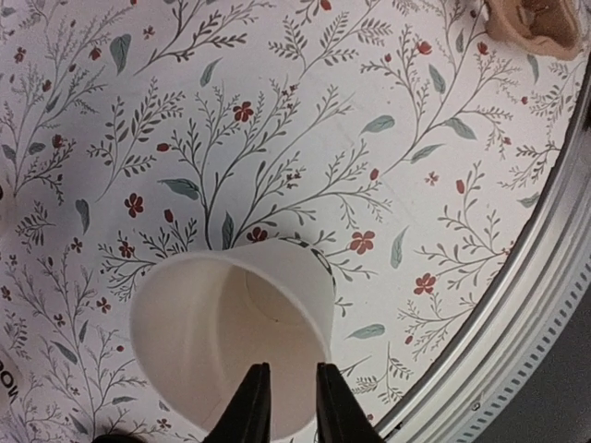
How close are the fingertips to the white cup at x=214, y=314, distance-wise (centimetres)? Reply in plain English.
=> The gap from the gripper tips to the white cup at x=214, y=314 is around 9.9 cm.
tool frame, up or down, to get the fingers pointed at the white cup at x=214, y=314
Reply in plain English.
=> For pointing at the white cup at x=214, y=314, the required vertical shift in the gripper frame is down.
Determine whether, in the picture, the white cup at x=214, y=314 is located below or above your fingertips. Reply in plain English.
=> In the picture, the white cup at x=214, y=314 is above the fingertips.
